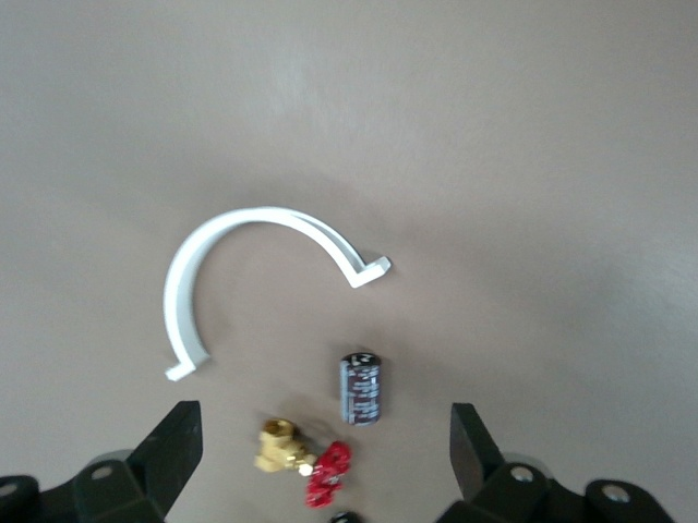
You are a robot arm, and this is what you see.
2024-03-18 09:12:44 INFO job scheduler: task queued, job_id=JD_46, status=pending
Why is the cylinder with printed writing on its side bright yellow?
It isn't yellow; it's dark, nearly black.

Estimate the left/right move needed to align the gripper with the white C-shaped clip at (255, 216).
0.059 m to the left

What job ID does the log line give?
The job ID in the log line is JD_46.

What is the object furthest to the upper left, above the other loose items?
It is a white curved piece shaped like an open C.

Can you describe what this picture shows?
A robot gripper's two black fingers reach toward a few small items on a plain greyish surface, including a white curved piece, a dark printed cylinder, a brass-coloured fitting and a shiny red piece.

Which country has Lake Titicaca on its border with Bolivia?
Peru

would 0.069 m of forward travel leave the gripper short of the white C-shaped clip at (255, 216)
Yes

